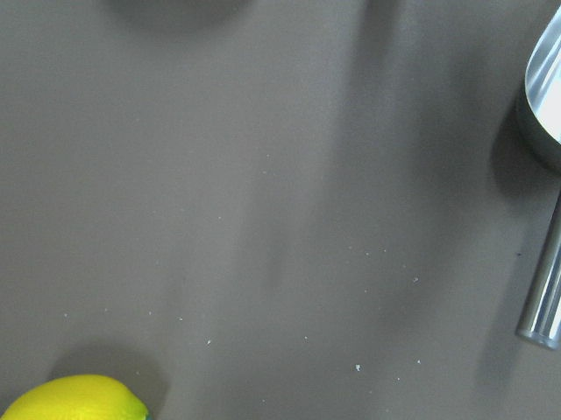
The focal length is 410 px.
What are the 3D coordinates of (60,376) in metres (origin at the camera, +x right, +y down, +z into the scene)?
(-0.154, 0.117, 0.282)

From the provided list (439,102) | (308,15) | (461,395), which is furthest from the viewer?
(308,15)

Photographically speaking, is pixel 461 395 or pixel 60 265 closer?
pixel 461 395

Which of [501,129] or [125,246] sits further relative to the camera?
[125,246]

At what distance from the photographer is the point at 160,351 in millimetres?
274

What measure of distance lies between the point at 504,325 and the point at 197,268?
7.80 inches

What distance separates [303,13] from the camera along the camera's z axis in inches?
11.51

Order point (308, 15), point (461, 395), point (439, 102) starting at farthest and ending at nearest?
point (308, 15) → point (439, 102) → point (461, 395)

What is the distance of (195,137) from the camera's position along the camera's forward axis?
291 millimetres

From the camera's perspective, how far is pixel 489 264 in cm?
25.2

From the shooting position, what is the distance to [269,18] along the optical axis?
296mm

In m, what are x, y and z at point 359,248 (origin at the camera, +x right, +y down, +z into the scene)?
(0.051, 0.026, 0.265)

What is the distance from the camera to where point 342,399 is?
25.4cm

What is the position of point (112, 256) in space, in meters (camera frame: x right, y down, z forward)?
(-0.120, 0.034, 0.288)

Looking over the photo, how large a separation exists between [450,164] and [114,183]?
0.234 m

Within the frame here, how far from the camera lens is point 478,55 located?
271mm

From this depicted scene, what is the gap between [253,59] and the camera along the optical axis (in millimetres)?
293

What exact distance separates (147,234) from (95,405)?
11.0 centimetres

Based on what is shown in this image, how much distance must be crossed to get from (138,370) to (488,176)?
0.264 metres

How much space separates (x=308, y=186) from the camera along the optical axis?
10.82 inches

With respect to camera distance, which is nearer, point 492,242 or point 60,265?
point 492,242

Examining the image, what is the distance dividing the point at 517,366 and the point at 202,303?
20.0 cm

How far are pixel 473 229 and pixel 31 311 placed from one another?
310mm
